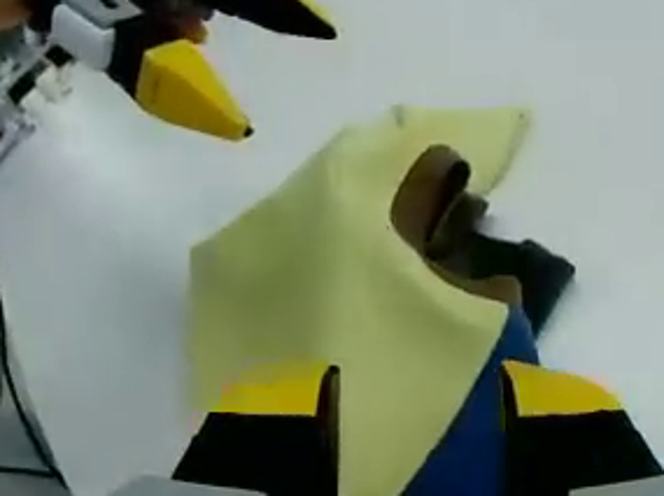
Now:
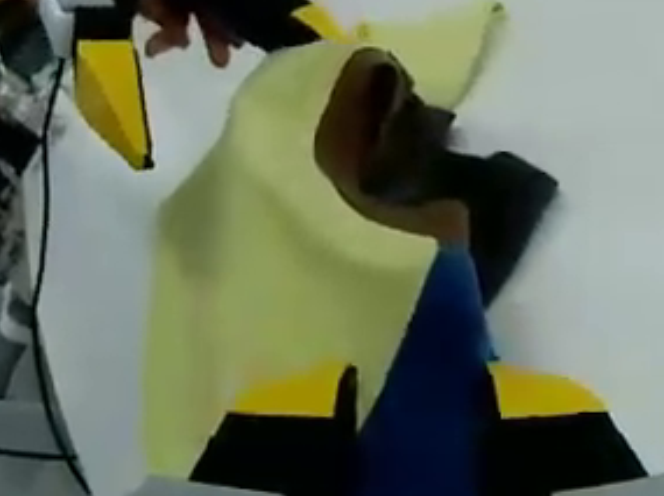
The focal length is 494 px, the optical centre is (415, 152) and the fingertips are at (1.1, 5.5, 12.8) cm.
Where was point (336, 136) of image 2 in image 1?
[409, 211]
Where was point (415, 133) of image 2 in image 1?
[463, 218]
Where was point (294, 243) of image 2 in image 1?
[384, 304]
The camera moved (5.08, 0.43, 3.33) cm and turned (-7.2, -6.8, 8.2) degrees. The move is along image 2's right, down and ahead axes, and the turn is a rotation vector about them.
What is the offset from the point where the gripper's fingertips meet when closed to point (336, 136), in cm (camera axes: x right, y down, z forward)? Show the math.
In image 1: (409, 211)
Lens distortion: small
Without the rotation = (409, 211) rotated by (7.2, 6.8, -8.2) degrees = (472, 145)
Parallax in x = 472 − 336 = 136 px
Pixels from centre = 472 − 415 = 57 px
Depth = (focal length × move right − pixels from centre × move ahead) ÷ parallax = (494 × 5.08 − 57 × 3.33) ÷ 136 = (2509.52 − 189.81) ÷ 136 = 2319.71 ÷ 136 = 17.1 cm
Right of the camera = (x − centre x) × depth ÷ focal length = (336 − 415) × 17.1 ÷ 494 = -2.7 cm
Down from the camera = (y − centre y) × depth ÷ focal length = (136 − 152) × 17.1 ÷ 494 = -0.6 cm
Offset = (right, down, depth) − fingertips = (-2.7, -0.6, 17.1) − (1.1, 5.5, 12.8) = (-3.8, -6.1, 4.3) cm
Would closing now pinch that exact spot? no
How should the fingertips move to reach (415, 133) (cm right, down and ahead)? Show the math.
In image 1: (463, 218)
Lens distortion: small
Without the rotation = (463, 218) rotated by (7.2, 6.8, -8.2) degrees = (527, 145)
Parallax in x = 527 − 415 = 112 px
Pixels from centre = 527 − 415 = 112 px
Depth = (focal length × move right − pixels from centre × move ahead) ÷ parallax = (494 × 5.08 − 112 × 3.33) ÷ 112 = (2509.52 − 372.96) ÷ 112 = 2136.56 ÷ 112 = 19.1 cm
Right of the camera = (x − centre x) × depth ÷ focal length = (415 − 415) × 19.1 ÷ 494 = 0.0 cm
Down from the camera = (y − centre y) × depth ÷ focal length = (133 − 152) × 19.1 ÷ 494 = -0.7 cm
Offset = (right, down, depth) − fingertips = (0.0, -0.7, 19.1) − (1.1, 5.5, 12.8) = (-1.1, -6.2, 6.3) cm
Would closing now pinch that exact spot? no
